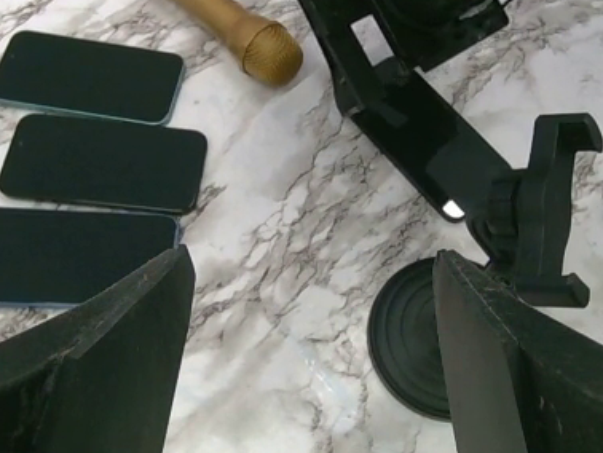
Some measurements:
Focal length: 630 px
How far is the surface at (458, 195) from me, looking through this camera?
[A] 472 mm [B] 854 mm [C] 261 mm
A
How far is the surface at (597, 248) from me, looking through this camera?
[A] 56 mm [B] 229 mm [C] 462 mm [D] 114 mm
C
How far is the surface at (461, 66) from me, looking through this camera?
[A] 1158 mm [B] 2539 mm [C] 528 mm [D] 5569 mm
C
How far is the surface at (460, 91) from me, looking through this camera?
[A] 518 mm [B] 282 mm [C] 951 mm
A
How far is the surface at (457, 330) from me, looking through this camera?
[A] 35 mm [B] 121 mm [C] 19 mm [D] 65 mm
B
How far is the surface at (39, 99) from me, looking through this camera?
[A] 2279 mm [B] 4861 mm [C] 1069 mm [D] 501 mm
D
